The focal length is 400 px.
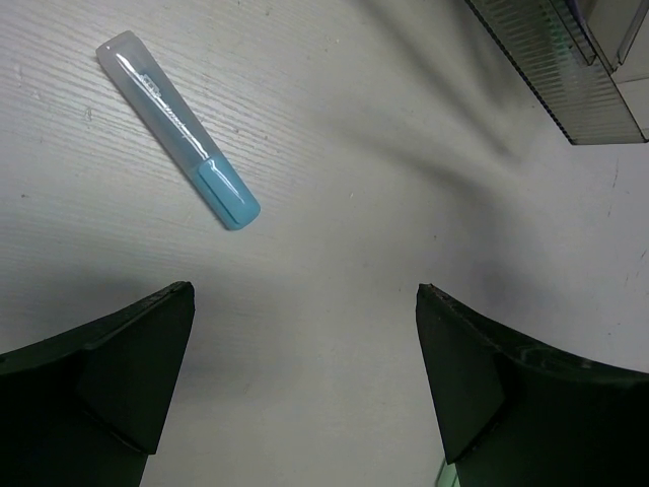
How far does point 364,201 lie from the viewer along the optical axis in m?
0.292

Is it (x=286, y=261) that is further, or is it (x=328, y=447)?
(x=328, y=447)

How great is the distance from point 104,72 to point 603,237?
0.508 m

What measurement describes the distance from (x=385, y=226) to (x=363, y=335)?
0.282 feet

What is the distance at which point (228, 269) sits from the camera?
253mm

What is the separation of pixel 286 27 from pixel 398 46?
87 millimetres

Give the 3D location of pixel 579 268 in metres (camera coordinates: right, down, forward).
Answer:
(0.290, 0.023, 0.435)

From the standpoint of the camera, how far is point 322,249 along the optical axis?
0.926 ft

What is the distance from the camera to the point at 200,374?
254 millimetres

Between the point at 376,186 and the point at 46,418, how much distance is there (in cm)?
25.4

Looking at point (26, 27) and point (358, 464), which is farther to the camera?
point (358, 464)

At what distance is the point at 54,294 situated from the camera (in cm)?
21.0

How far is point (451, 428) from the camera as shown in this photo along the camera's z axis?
10.9 cm

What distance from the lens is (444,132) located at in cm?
31.7

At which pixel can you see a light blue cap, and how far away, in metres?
(177, 126), 0.215 metres

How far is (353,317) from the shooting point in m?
0.303

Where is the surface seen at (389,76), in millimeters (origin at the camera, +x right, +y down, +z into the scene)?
(53, -123, 286)
